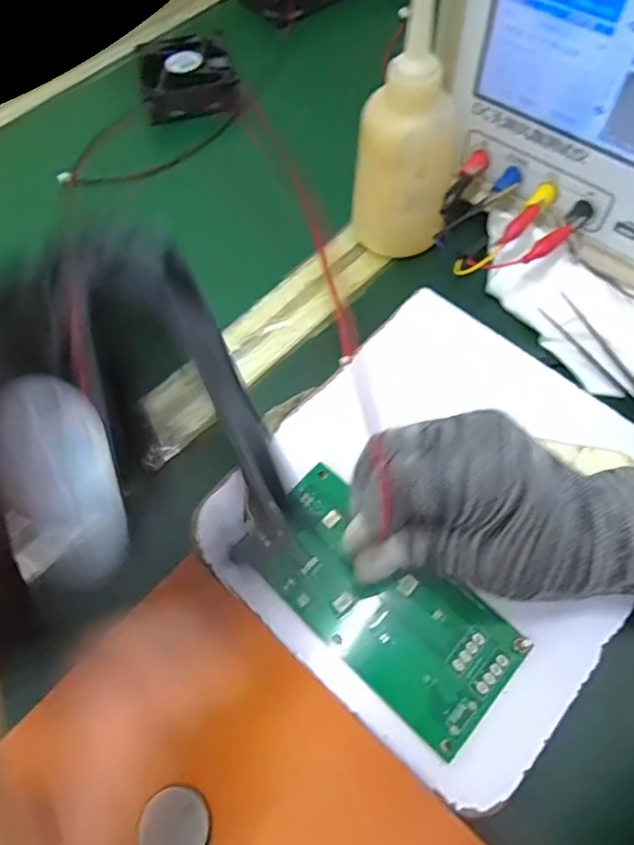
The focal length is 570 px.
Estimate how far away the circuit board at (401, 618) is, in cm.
27.4
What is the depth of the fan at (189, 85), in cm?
48.7
